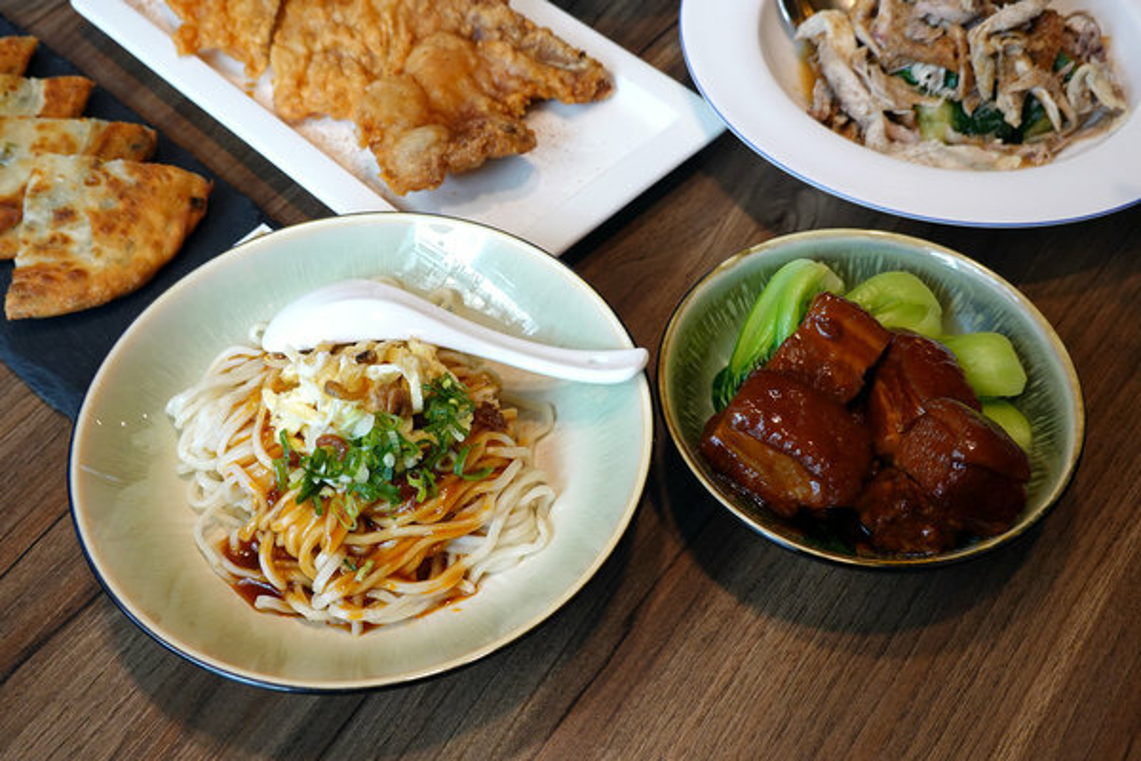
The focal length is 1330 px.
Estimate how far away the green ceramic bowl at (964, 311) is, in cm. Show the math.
Opposite edges: (657, 391), (1083, 391)
Real span ≈ 16.7 cm
Apparent span = 1083 - 657 = 426 px
Distance = focal length × real span / apparent span = 1330 × 16.7 / 426 = 52.1 cm
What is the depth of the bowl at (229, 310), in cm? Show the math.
Opposite edges: (71, 448), (654, 448)
Real span ≈ 22.3 cm
Apparent span = 654 - 71 = 583 px
Distance = focal length × real span / apparent span = 1330 × 22.3 / 583 = 50.9 cm
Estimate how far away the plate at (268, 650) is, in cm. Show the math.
Opposite edges: (69, 449), (653, 449)
Real span ≈ 22.3 cm
Apparent span = 653 - 69 = 584 px
Distance = focal length × real span / apparent span = 1330 × 22.3 / 584 = 50.8 cm
